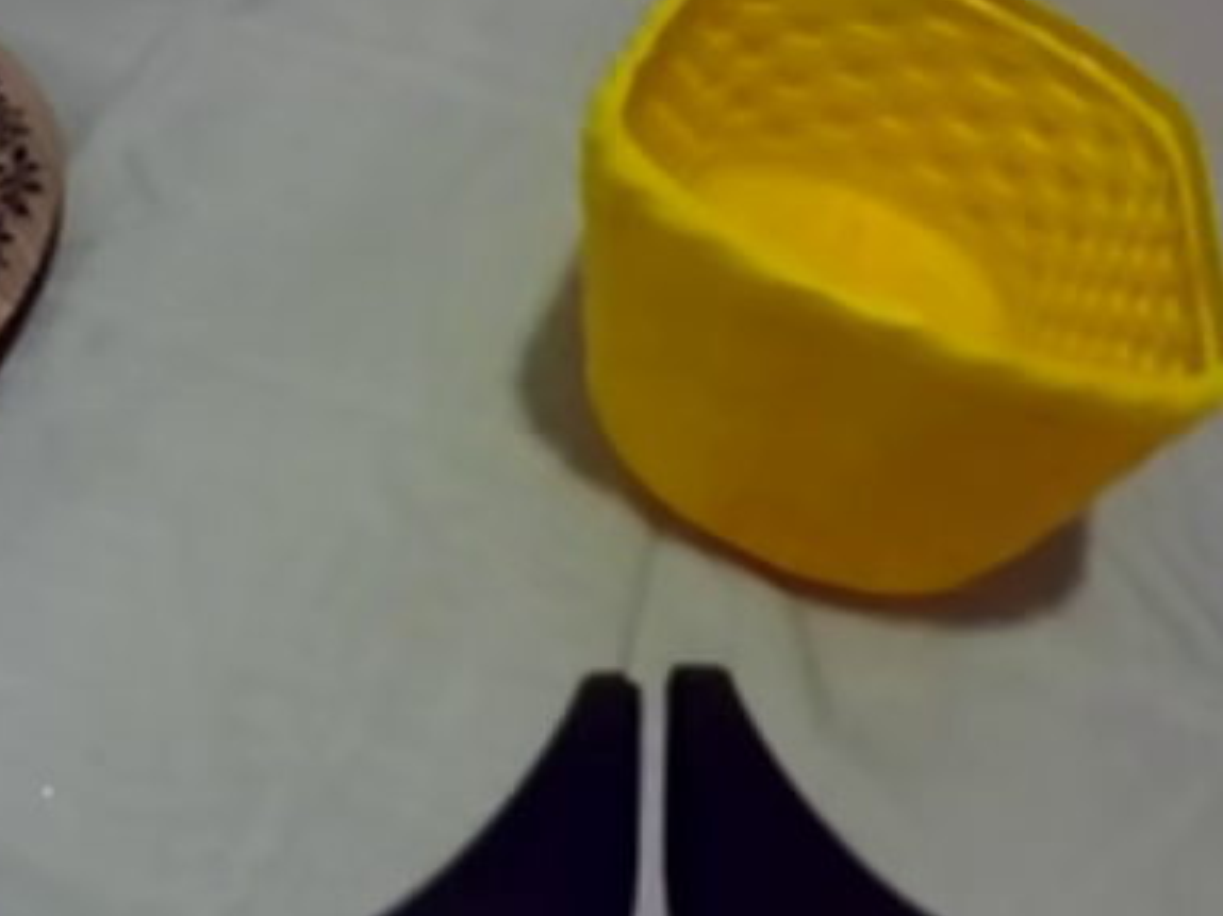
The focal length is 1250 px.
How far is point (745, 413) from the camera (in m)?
0.299
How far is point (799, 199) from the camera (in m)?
0.464
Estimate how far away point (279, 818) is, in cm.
25.7
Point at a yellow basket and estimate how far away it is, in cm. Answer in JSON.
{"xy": [863, 378], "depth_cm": 27.6}
